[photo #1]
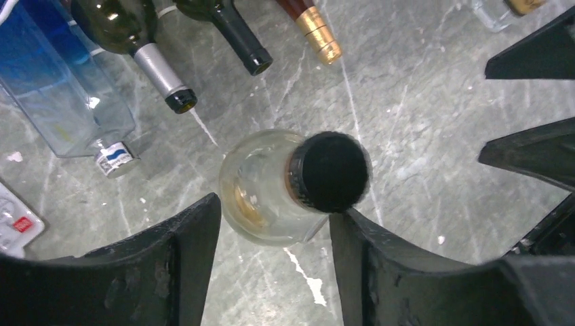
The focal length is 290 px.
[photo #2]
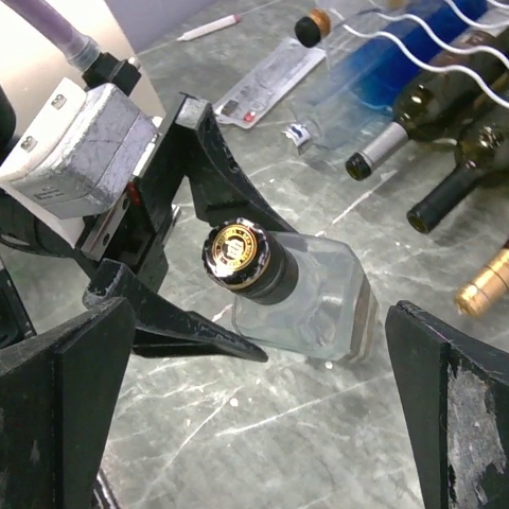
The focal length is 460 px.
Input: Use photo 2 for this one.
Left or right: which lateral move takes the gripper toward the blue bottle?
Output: Right
